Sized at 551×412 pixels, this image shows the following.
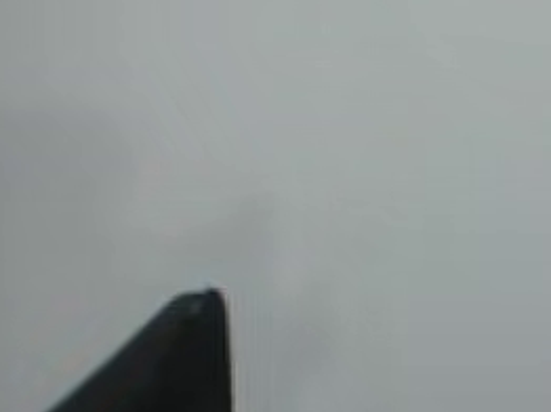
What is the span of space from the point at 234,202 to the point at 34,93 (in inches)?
3.37

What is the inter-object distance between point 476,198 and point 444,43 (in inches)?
2.44

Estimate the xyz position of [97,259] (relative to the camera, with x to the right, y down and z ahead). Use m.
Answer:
(-0.060, 0.018, 0.373)

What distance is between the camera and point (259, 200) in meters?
0.373

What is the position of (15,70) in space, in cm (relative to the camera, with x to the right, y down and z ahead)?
(-9.5, -5.1, 39.5)

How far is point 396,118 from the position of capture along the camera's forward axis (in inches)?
14.83

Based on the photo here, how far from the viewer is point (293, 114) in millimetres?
381

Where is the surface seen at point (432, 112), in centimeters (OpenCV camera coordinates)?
(5.7, -3.4, 37.6)

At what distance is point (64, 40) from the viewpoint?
1.303ft

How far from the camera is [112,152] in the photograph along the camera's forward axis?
38.3 centimetres

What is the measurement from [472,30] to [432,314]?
4.28 inches

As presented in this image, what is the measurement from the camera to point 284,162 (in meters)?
0.376

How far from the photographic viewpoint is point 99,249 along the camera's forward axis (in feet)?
1.226

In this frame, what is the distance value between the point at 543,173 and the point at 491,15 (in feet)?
0.215

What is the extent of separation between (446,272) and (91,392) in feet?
0.889

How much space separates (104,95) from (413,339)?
143 millimetres

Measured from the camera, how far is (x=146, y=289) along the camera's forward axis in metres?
0.368

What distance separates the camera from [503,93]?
14.77 inches
